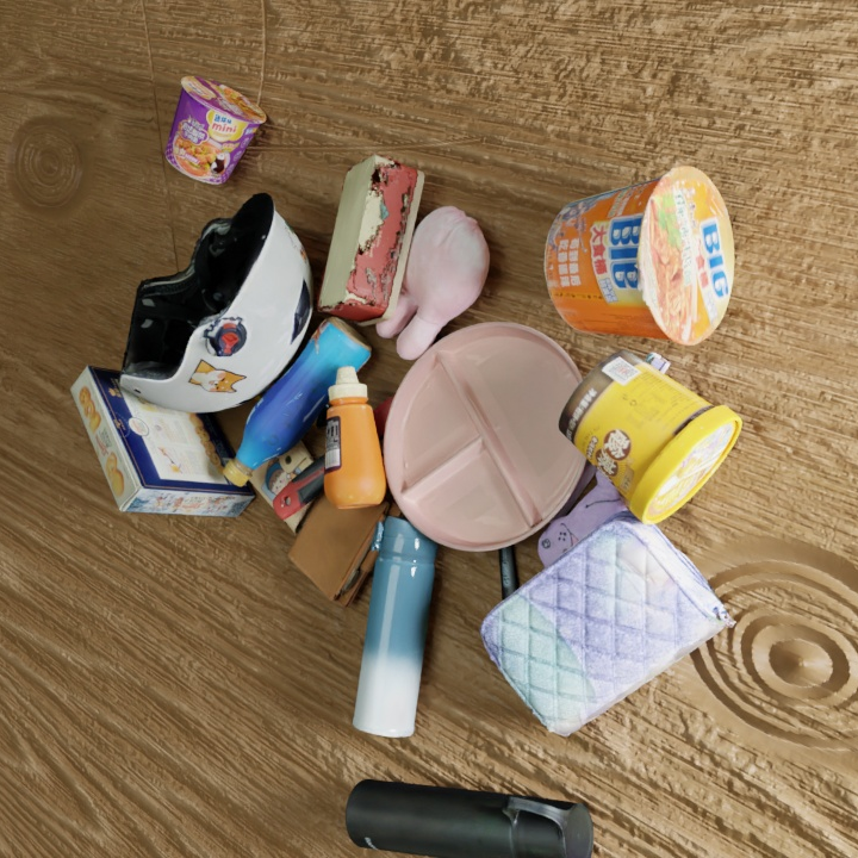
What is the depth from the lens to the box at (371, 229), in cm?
116.6
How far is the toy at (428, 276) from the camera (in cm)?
114.5
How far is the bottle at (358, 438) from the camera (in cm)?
114.7
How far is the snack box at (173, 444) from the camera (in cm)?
128.7
